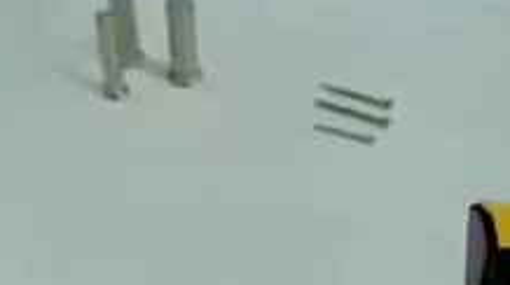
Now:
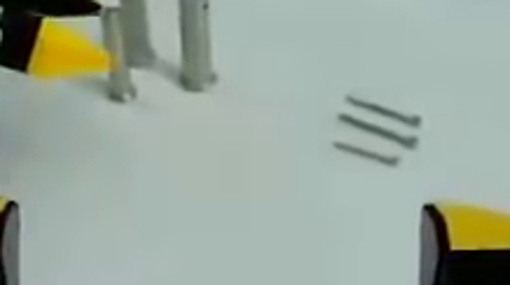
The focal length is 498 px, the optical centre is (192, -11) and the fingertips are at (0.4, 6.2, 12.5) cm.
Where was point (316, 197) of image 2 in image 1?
[300, 175]
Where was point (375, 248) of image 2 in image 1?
[355, 231]
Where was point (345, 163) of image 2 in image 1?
[322, 146]
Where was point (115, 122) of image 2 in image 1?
[109, 119]
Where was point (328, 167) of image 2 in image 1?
[308, 152]
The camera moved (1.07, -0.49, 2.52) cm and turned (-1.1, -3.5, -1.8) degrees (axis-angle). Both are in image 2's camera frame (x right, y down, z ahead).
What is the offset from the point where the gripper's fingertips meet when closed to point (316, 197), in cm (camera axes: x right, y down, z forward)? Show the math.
Match in image 1: (300, 175)
Lens distortion: too large to triangulate
Estimated depth ≈ 23.1 cm
Right of the camera ≈ 6.3 cm
Down from the camera ≈ 10.6 cm
Offset = (right, down, depth) - fingertips = (6.3, 10.6, 23.1) - (0.4, 6.2, 12.5) = (5.9, 4.4, 10.6) cm
Is that point where the fingertips would close? no
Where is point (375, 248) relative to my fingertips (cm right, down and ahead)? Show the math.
Match in image 1: (355, 231)
Lens distortion: too large to triangulate
Estimated depth ≈ 19.6 cm
Right of the camera ≈ 8.4 cm
Down from the camera ≈ 12.0 cm
Offset = (right, down, depth) - fingertips = (8.4, 12.0, 19.6) - (0.4, 6.2, 12.5) = (8.0, 5.8, 7.1) cm
Is that point where the fingertips would close? no
